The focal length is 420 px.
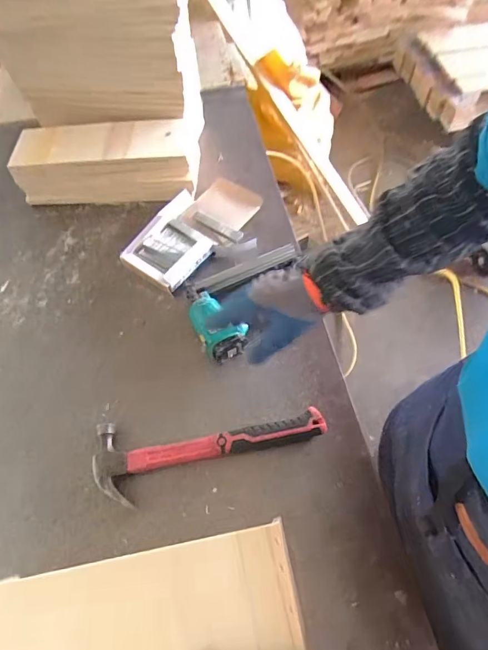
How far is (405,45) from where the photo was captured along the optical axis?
219.9 centimetres

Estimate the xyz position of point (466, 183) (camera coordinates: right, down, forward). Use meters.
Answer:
(0.234, -0.149, 0.445)

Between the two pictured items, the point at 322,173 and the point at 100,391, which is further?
the point at 322,173

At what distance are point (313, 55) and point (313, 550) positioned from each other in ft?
7.98

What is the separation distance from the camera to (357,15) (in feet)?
7.50

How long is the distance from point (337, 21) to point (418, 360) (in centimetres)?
193.8

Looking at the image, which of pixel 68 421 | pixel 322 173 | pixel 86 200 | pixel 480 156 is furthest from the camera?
pixel 322 173

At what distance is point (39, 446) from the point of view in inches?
25.17

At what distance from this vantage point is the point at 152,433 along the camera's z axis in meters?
0.65

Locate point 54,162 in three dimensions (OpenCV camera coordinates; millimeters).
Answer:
(-375, -322, 840)

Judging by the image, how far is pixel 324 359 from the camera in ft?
2.26

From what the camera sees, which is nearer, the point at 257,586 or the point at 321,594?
the point at 257,586

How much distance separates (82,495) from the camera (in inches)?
23.42

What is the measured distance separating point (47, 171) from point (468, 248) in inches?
29.69

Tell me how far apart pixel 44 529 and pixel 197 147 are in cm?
81.8

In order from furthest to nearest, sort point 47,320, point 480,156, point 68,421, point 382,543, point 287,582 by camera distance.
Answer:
1. point 47,320
2. point 68,421
3. point 382,543
4. point 480,156
5. point 287,582

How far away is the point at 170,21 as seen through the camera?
75.1cm

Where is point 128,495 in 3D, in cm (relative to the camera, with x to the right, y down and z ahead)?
(-15.9, 23.3, 58.1)

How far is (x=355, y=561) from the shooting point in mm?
548

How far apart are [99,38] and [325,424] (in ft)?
2.58

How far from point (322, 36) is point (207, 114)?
5.766ft

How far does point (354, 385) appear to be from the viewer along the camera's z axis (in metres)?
1.45

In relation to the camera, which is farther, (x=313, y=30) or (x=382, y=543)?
(x=313, y=30)
